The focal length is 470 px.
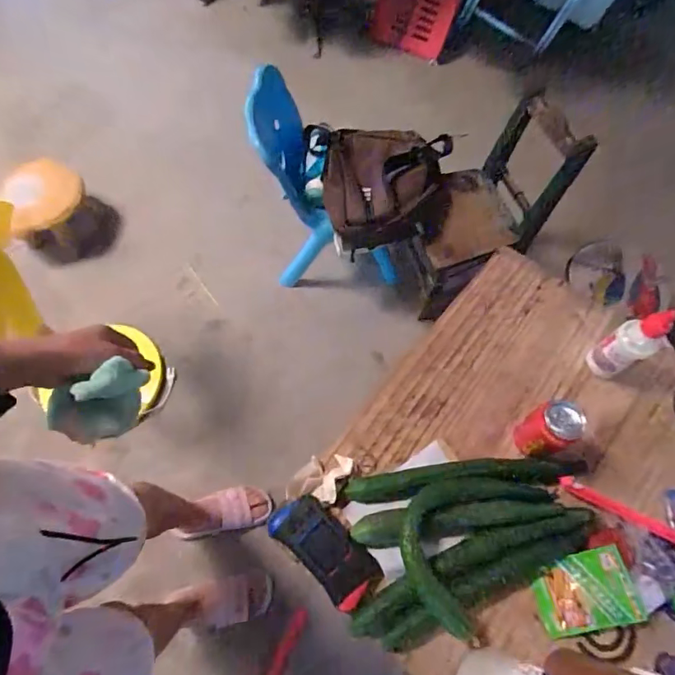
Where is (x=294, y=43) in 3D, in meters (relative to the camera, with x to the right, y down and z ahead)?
(-0.197, -1.340, 2.163)

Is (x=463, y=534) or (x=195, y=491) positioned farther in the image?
(x=195, y=491)

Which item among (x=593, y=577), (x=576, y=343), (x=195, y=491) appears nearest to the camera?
(x=593, y=577)

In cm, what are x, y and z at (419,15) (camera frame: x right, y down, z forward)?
(33.5, -131.6, 194.0)

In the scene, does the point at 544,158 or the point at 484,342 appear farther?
the point at 544,158

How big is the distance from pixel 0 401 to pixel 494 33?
227.0 centimetres

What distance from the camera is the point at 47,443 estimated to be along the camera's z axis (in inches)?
51.55

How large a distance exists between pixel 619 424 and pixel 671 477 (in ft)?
0.339

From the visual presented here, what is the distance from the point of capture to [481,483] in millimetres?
683

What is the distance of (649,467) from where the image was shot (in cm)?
72.4

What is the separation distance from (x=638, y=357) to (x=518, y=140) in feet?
2.269

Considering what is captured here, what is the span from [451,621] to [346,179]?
1007 mm

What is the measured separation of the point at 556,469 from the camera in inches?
27.50

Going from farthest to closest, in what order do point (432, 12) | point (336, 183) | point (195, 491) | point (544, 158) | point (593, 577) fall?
point (432, 12), point (195, 491), point (336, 183), point (544, 158), point (593, 577)

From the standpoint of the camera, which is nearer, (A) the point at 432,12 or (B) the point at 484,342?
(B) the point at 484,342

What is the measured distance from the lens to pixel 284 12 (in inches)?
82.23

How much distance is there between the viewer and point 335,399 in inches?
58.71

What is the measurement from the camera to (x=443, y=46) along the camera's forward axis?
2.042 m

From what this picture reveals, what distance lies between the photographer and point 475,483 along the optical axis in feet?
2.240

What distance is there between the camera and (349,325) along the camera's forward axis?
1.466 metres

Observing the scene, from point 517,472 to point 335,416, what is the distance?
832mm

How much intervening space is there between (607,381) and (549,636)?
39.3 cm

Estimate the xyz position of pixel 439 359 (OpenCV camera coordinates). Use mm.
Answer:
(173, 37, 799)
